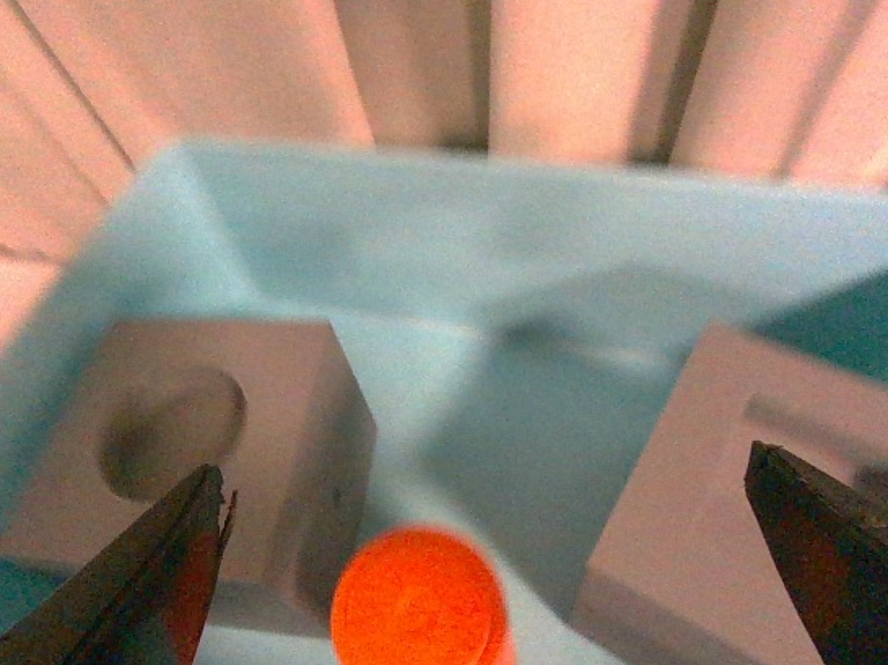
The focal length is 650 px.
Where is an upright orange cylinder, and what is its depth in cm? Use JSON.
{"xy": [422, 618], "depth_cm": 15.9}
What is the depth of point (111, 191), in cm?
32.2
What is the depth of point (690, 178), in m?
0.220
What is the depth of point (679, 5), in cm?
18.8
